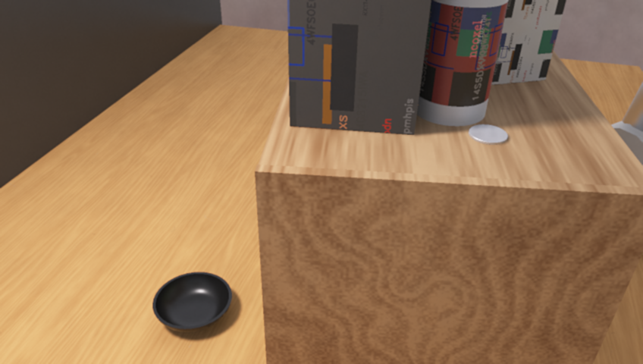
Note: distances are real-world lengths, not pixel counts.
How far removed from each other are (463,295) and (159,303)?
0.330 m

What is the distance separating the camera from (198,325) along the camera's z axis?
53.0 cm

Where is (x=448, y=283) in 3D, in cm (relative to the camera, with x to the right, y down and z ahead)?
(8.5, 6.8, 36.5)

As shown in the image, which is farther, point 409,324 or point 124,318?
point 124,318

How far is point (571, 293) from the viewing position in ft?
1.181

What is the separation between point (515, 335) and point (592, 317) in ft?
0.172

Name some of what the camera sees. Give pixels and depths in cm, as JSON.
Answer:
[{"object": "bowl", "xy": [192, 301], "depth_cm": 58.0}]

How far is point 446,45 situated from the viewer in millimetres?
354

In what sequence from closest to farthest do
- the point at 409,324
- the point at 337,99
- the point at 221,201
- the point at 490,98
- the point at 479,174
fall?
the point at 479,174
the point at 337,99
the point at 409,324
the point at 490,98
the point at 221,201

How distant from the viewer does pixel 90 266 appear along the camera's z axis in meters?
0.629

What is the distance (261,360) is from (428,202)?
278mm

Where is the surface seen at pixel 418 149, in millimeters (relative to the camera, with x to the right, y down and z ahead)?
(63, -22, 355)

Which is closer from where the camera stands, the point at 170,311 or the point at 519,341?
the point at 519,341

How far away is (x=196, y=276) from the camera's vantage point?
1.939ft

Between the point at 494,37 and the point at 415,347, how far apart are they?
226mm

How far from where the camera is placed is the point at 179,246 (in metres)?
0.660

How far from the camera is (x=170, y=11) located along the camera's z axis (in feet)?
3.711

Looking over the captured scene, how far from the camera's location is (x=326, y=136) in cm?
36.7
